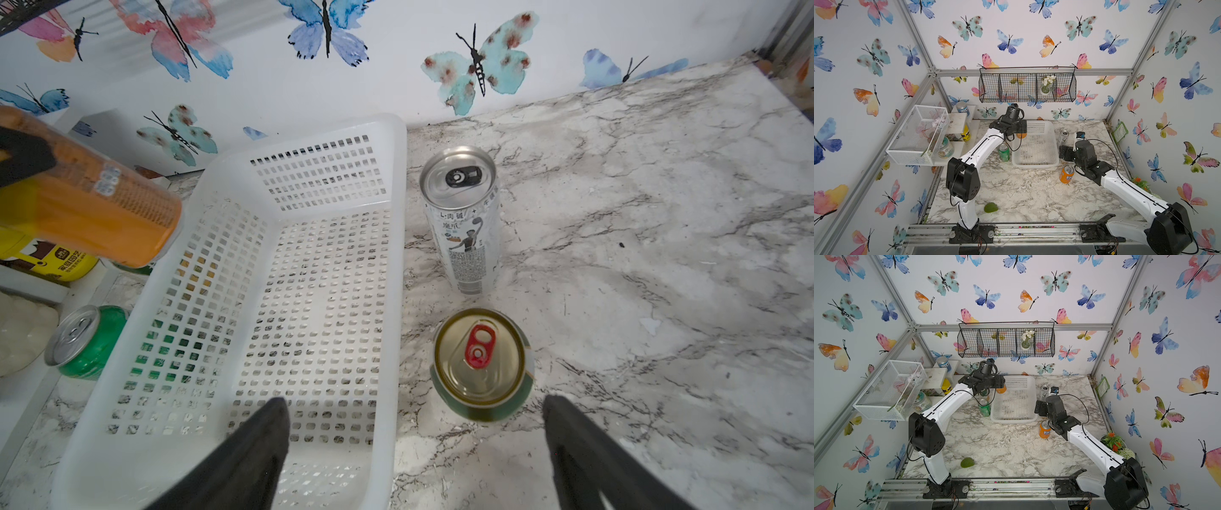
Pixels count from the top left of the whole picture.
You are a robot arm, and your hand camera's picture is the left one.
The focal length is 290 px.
Of the gold-topped green can at (x=482, y=364) and the tall silver can at (x=462, y=221), which do my fingertips lie closer to?
the gold-topped green can
